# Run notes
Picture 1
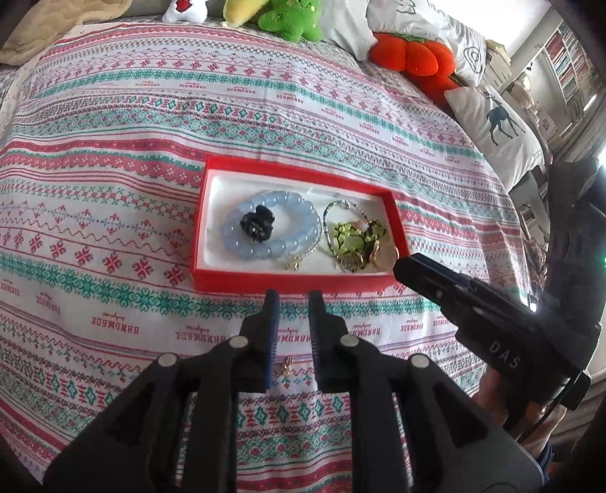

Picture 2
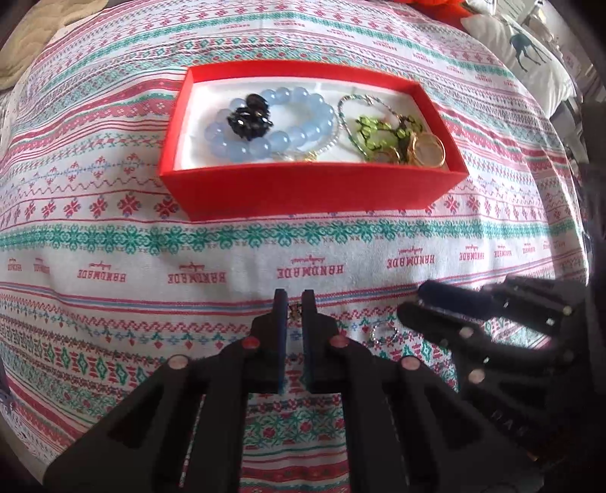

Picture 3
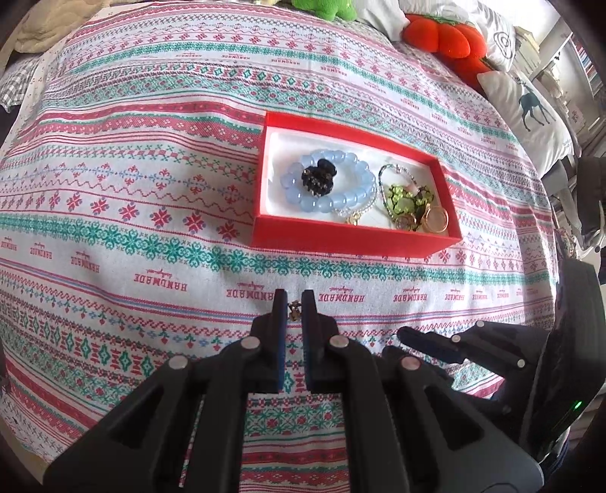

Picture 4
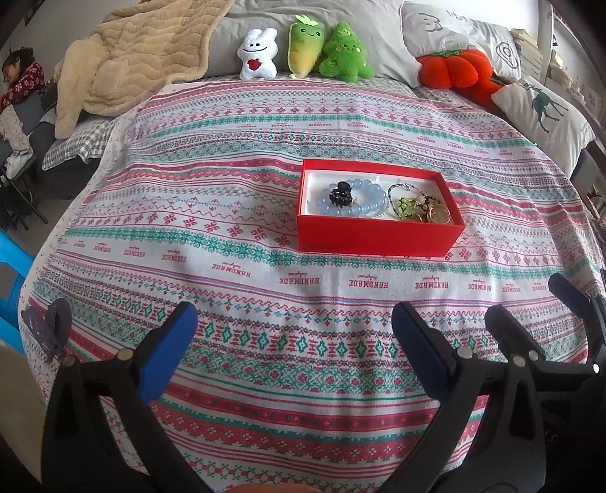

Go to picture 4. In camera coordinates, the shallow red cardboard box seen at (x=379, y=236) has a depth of 0.22 m.
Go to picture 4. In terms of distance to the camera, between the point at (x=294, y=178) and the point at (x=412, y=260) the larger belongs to the point at (x=294, y=178).
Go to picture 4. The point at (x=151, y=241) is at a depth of 0.24 m.
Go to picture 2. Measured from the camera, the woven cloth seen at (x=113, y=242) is 0.12 m away.
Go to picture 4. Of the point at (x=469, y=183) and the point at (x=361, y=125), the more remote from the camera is the point at (x=361, y=125).
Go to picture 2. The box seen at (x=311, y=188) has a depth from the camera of 0.12 m.
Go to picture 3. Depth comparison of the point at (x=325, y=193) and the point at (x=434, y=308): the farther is the point at (x=434, y=308).
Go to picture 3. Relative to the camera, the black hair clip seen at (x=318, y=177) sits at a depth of 0.16 m.
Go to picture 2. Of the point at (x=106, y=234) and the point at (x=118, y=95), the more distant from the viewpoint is the point at (x=118, y=95).
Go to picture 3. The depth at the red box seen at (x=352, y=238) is 0.16 m.
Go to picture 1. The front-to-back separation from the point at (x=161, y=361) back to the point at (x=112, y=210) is 0.09 m.
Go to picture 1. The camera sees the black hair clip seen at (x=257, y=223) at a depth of 0.16 m.
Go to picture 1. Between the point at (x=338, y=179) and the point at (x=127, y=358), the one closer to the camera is the point at (x=127, y=358).
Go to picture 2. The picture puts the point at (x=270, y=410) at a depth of 0.11 m.
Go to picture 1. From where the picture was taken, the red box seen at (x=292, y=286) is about 0.17 m away.
